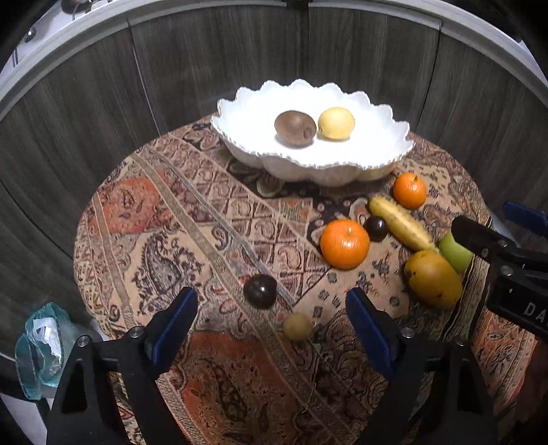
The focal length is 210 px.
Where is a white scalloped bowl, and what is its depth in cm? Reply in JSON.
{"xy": [383, 143], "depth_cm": 27.3}
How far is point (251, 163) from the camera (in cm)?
22.6
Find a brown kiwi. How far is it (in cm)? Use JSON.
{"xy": [295, 128], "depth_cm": 26.1}
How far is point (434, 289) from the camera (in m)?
0.142
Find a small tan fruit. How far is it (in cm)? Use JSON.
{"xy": [297, 326], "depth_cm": 14.5}
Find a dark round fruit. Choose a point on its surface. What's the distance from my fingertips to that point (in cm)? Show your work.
Where the fingertips would meet: at (271, 287), depth ≈ 13.1 cm
Dark round fruit: at (260, 291), depth ≈ 16.0 cm
Ahead = object depth − fingertip depth = 16.0 − 13.1 = 2.9 cm
Right of the fingertips ≈ -0.9 cm
Down from the fingertips ≈ 1.1 cm
Total distance = √(ahead² + right² + down²) = √(2.9² + (-0.9)² + 1.1²) = 3.2 cm
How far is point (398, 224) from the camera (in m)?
0.194
